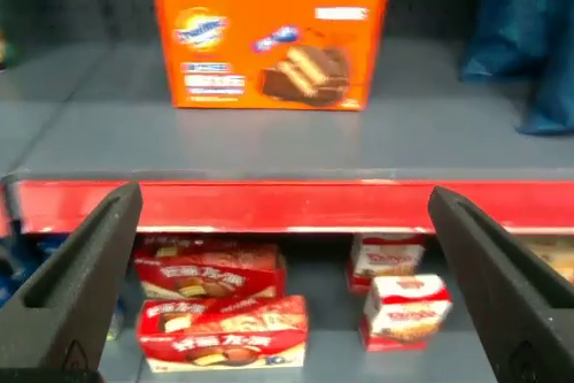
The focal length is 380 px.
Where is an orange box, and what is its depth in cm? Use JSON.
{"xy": [269, 52], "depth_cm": 32.3}
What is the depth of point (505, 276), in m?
0.084
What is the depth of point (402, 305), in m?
0.498
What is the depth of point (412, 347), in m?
0.568
